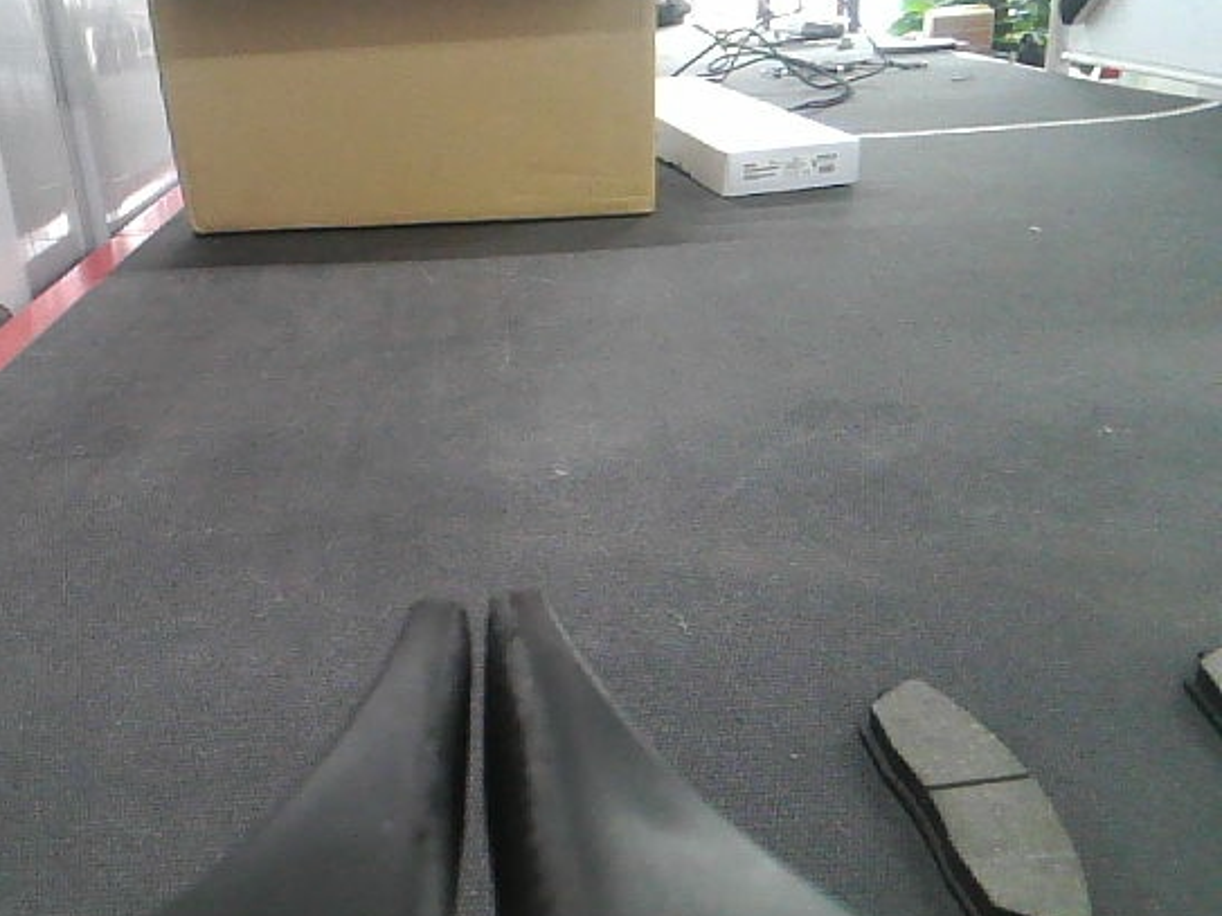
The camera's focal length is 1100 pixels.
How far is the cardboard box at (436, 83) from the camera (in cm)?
102.8
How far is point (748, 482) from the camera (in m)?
0.54
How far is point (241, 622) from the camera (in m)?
0.46
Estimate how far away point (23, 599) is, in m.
0.49
